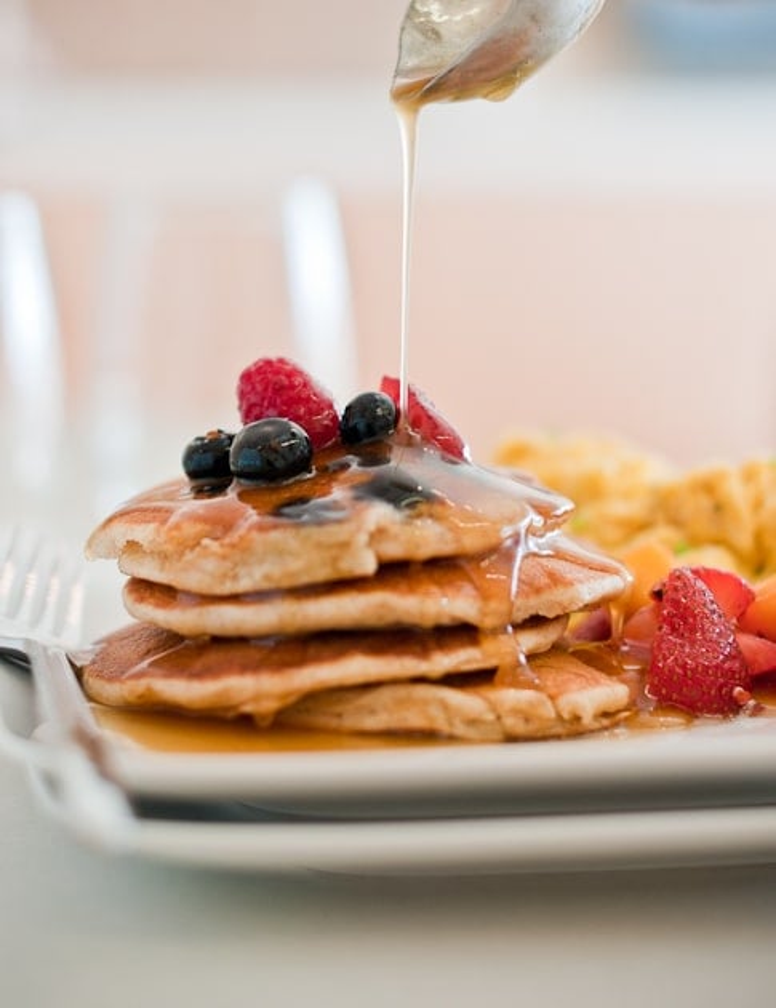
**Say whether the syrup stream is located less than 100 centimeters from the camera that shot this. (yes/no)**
Yes

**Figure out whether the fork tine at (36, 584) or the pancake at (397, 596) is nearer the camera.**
The pancake

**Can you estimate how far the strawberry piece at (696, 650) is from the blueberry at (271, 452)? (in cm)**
8 centimeters

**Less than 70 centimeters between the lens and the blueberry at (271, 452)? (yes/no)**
Yes

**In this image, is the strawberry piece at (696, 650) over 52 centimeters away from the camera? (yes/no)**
No

